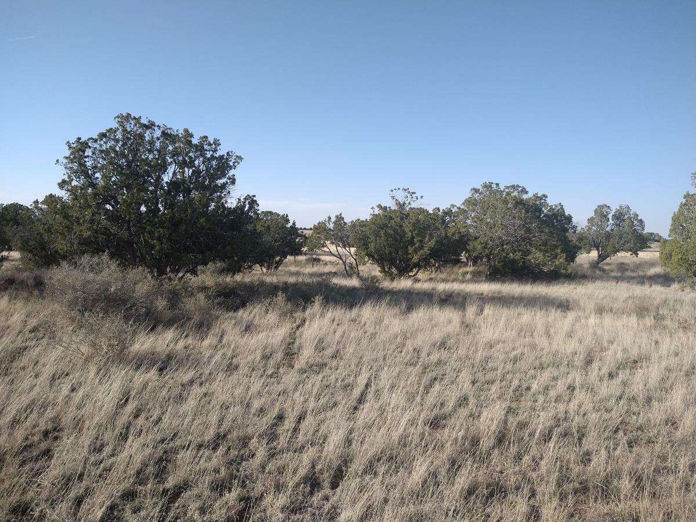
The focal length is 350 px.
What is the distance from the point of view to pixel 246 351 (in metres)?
6.08

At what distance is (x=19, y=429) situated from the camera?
3334 millimetres

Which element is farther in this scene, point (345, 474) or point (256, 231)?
point (256, 231)

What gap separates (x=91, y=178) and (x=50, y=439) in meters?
8.78

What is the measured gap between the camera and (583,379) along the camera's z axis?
541cm

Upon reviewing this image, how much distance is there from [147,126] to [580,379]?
467 inches

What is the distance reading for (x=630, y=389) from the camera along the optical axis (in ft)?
16.6

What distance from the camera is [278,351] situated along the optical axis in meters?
6.29

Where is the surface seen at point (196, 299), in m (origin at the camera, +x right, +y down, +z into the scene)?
(-3.78, 0.96, 8.85)

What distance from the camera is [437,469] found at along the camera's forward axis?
126 inches

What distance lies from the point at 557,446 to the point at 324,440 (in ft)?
7.70

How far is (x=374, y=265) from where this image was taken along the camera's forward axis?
30375 mm

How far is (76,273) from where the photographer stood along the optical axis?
22.1 feet

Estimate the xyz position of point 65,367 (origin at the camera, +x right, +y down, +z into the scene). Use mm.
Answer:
(-3827, 1441, 4789)

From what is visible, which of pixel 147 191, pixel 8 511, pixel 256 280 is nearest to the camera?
pixel 8 511

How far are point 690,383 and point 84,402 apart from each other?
813 cm

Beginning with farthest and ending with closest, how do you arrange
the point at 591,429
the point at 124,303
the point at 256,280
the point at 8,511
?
the point at 256,280
the point at 124,303
the point at 591,429
the point at 8,511

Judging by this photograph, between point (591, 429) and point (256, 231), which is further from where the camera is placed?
point (256, 231)

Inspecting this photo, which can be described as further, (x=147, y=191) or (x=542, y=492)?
(x=147, y=191)

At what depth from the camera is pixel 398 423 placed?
390 cm

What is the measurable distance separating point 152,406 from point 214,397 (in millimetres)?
660

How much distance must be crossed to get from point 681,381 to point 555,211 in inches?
1150

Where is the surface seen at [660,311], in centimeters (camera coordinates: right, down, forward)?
(943, 153, 1068)
